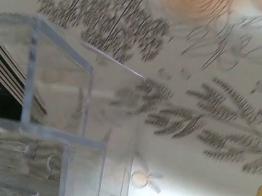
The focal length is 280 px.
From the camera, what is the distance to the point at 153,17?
0.15m

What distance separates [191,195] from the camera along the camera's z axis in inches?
5.46

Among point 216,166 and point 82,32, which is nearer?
point 216,166

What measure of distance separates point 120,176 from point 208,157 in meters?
0.04

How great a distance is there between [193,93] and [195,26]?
3.3 cm

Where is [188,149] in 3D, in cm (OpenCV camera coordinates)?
(2.8, 2.5, 14.0)

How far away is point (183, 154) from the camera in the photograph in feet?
0.46

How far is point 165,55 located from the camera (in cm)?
14.6

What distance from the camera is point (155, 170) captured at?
144 mm

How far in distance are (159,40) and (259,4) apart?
4.9cm

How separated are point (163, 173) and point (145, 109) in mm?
33

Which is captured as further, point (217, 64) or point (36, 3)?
point (36, 3)

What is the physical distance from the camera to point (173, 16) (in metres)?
0.15

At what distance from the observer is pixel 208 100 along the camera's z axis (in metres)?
0.14

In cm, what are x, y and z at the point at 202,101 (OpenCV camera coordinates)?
(3.4, 0.2, 14.0)

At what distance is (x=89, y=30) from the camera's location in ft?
0.52
